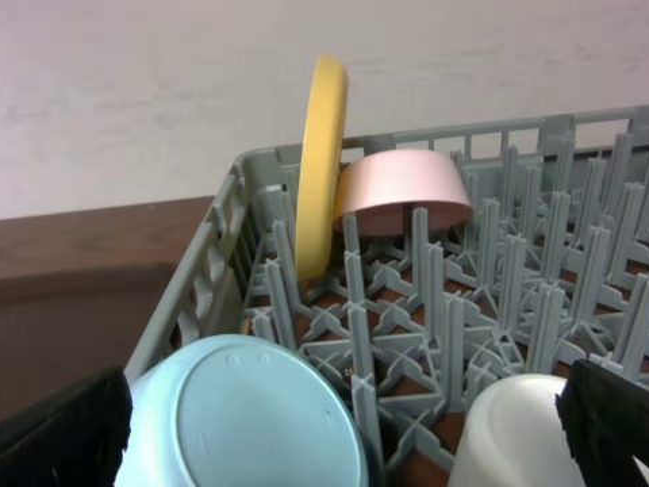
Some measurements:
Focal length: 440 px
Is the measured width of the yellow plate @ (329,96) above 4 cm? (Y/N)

N

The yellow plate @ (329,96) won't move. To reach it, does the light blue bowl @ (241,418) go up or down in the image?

up

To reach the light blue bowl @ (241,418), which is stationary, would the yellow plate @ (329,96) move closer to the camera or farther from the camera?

closer

